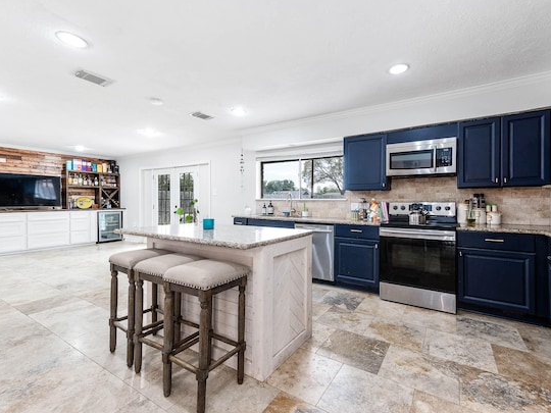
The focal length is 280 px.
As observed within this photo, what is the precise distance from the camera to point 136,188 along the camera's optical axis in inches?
304

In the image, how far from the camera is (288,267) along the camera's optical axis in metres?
2.12

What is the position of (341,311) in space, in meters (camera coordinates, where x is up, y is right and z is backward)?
(-1.10, 0.70, -2.96)

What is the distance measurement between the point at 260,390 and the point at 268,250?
85 cm

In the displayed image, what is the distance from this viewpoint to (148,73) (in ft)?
9.36

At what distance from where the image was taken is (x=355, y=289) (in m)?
3.62

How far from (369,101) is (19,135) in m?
6.24

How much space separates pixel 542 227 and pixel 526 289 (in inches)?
25.1

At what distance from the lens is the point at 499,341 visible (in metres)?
2.26

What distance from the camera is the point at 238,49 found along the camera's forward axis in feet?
7.77

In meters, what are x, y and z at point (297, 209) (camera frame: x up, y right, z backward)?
(-0.05, 0.38, -4.76)

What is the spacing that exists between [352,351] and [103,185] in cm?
785

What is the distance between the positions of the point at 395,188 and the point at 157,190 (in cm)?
581

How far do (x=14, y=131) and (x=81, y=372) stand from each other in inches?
204

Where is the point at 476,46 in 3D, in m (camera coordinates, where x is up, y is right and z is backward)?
(1.29, 1.62, -2.20)

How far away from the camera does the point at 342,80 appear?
2875 millimetres

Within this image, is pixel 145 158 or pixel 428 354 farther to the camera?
pixel 145 158

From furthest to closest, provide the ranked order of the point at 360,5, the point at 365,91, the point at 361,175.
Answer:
the point at 361,175
the point at 365,91
the point at 360,5

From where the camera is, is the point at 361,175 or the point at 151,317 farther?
the point at 361,175

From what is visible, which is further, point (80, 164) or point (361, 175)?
point (80, 164)

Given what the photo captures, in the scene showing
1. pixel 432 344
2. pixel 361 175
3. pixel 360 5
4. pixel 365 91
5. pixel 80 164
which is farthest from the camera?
pixel 80 164

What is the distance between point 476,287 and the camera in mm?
2749

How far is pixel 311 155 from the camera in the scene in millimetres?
4519
